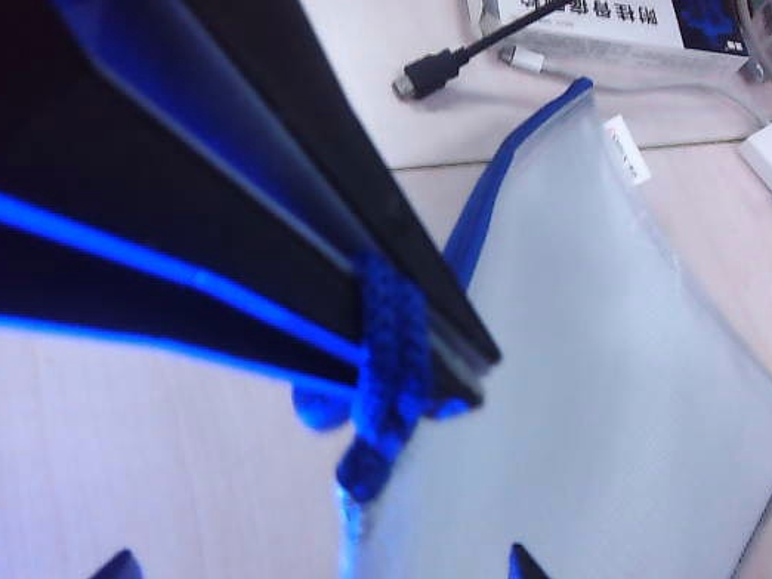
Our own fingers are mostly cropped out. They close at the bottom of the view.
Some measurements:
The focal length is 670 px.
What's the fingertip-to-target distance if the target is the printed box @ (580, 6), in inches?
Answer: approx. 17 inches
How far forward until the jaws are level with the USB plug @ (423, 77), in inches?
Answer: approx. 13 inches
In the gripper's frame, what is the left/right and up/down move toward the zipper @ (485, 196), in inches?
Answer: right 2 inches, then down 3 inches
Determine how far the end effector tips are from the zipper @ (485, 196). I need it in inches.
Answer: approx. 12 inches
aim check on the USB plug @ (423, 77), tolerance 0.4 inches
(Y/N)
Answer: N
